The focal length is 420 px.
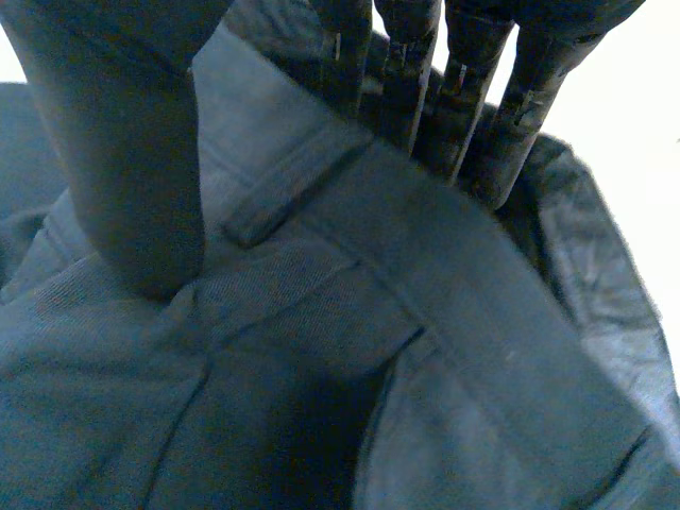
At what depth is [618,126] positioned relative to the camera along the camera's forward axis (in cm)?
49.1

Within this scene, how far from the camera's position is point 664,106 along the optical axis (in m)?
0.459
